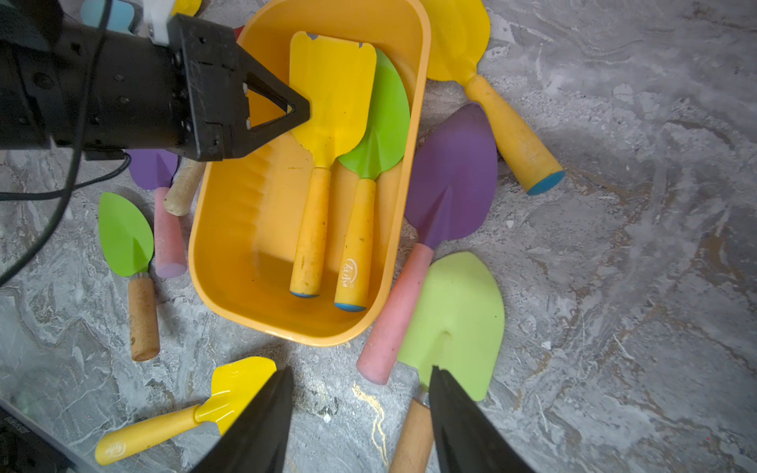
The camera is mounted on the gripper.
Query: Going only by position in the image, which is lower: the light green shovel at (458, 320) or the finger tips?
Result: The finger tips are lower in the image.
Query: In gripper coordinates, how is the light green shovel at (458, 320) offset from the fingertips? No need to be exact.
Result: You'd move 7 cm right, 6 cm down and 10 cm forward.
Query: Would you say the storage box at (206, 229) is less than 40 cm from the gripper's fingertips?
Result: Yes.
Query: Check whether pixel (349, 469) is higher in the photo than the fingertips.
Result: No.
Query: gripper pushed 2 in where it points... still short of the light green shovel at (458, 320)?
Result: Yes.
